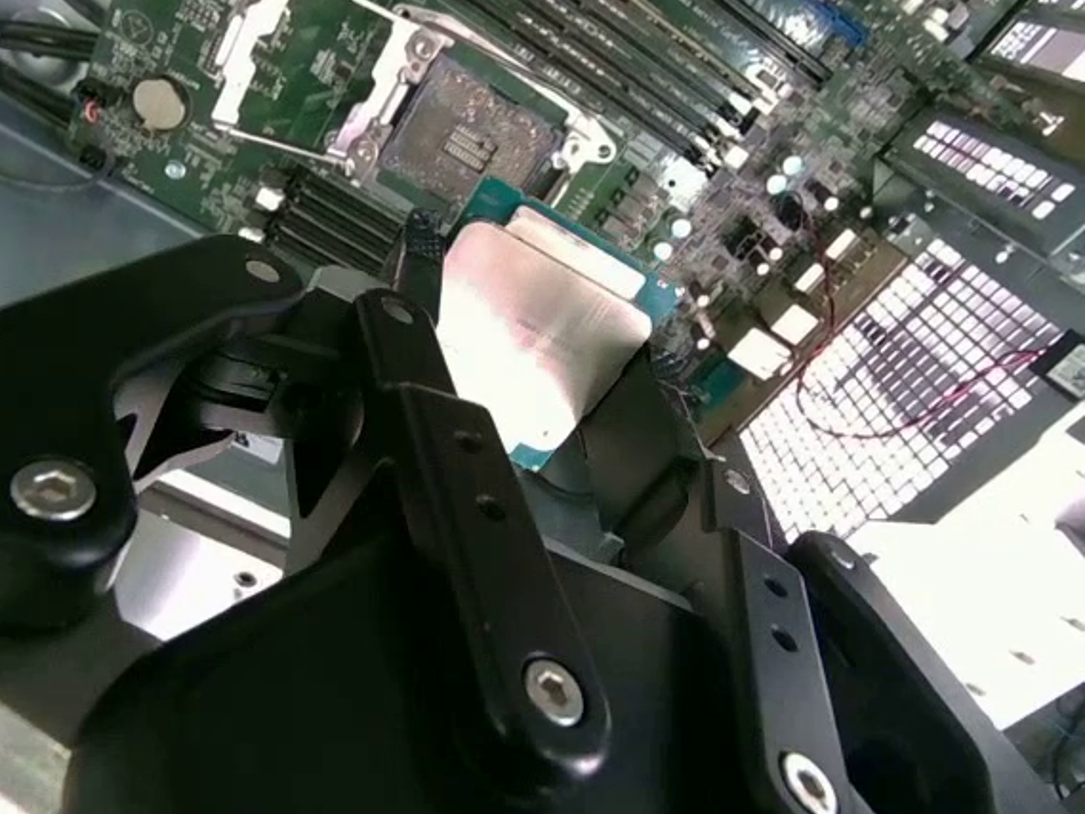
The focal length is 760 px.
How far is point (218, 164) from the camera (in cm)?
31.6
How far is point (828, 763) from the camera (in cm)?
7.0
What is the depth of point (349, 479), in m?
0.093
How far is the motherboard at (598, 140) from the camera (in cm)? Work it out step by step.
Actual size ≈ 33.3 cm
Edge pixels: (73, 140), (889, 140)
Size in pixels = 889 - 73 = 816 px
Distance from the camera = focal length * actual size / size in pixels = 760 * 33.3 / 816 = 31.0 cm
